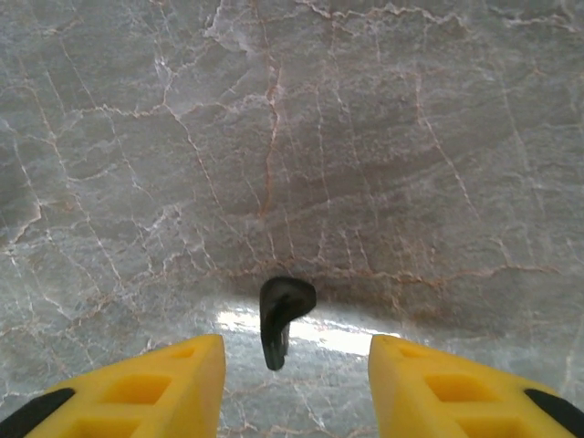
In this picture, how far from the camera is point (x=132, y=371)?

about 2.8 inches

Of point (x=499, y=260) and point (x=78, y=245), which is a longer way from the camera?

point (x=78, y=245)

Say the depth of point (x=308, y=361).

about 4.5 inches

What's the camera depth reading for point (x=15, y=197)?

about 4.7 inches

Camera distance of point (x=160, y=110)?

about 4.1 inches

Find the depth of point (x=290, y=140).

about 3.9 inches

